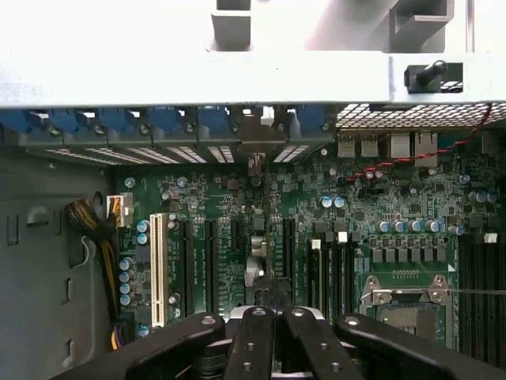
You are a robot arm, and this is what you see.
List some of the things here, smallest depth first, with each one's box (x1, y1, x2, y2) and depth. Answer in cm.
- black cable bundle: [65, 199, 119, 321], 17.8 cm
- white expansion slot: [149, 213, 168, 327], 23.4 cm
- blue capacitor: [119, 282, 133, 294], 23.9 cm
- blue capacitor: [119, 293, 134, 306], 23.9 cm
- blue capacitor: [119, 269, 134, 283], 23.9 cm
- blue capacitor: [137, 234, 149, 245], 24.0 cm
- blue capacitor: [137, 220, 149, 234], 24.0 cm
- blue capacitor: [119, 257, 134, 271], 24.0 cm
- blue capacitor: [138, 325, 149, 337], 24.1 cm
- blue capacitor: [408, 220, 422, 232], 24.3 cm
- black RAM slot: [282, 218, 296, 305], 24.3 cm
- blue capacitor: [334, 196, 345, 208], 24.4 cm
- black RAM slot: [179, 221, 194, 317], 24.4 cm
- black RAM slot: [205, 220, 219, 314], 24.4 cm
- blue capacitor: [448, 226, 465, 236], 24.5 cm
- black RAM slot: [343, 242, 356, 314], 24.7 cm
- green motherboard: [115, 145, 506, 348], 25.0 cm
- black RAM slot: [458, 234, 506, 369], 25.0 cm
- blue capacitor: [487, 192, 498, 203], 25.1 cm

